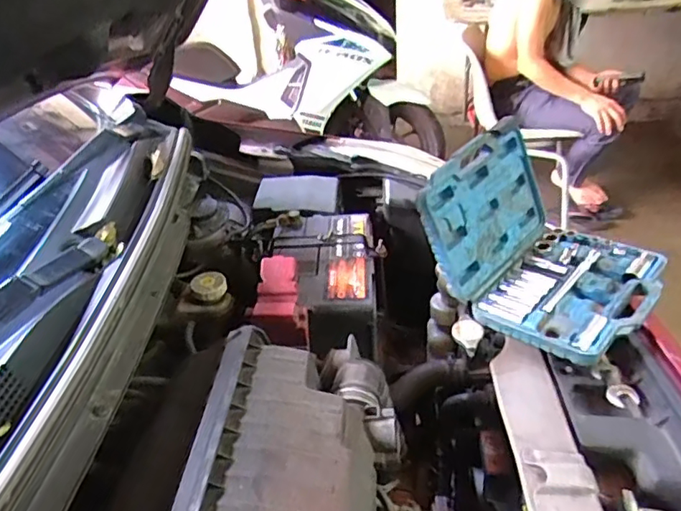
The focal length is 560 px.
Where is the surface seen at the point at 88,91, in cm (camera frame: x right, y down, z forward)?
(-46.9, -30.5, 101.9)

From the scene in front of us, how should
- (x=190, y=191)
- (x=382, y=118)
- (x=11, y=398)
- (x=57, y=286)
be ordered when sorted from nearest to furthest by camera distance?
1. (x=11, y=398)
2. (x=57, y=286)
3. (x=190, y=191)
4. (x=382, y=118)

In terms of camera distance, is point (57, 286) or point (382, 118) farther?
point (382, 118)

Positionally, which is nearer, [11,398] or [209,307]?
[11,398]

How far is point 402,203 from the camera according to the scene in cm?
105.8

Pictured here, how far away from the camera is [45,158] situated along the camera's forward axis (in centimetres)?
140.0

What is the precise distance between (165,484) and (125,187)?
424mm

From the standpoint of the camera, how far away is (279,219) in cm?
92.4

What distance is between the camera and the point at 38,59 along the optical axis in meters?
0.511

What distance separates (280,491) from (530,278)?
0.507 m

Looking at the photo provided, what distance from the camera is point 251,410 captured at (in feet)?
1.868

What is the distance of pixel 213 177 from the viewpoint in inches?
42.33

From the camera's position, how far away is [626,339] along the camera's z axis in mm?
752

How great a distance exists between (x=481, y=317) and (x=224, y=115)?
1.696 meters

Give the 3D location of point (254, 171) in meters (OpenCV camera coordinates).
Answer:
(-0.169, -0.164, 1.089)

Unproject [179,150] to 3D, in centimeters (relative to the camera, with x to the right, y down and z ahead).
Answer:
(-26.6, -17.3, 90.7)

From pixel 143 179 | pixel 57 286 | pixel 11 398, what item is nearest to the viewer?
pixel 11 398

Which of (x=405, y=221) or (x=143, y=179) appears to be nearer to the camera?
(x=143, y=179)

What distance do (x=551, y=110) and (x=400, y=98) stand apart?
59.1 centimetres

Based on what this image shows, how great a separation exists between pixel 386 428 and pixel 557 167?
1.966 metres

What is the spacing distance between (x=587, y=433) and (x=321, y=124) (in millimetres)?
1732

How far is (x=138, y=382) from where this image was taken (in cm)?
71.0

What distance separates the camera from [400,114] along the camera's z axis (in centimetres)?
238.9
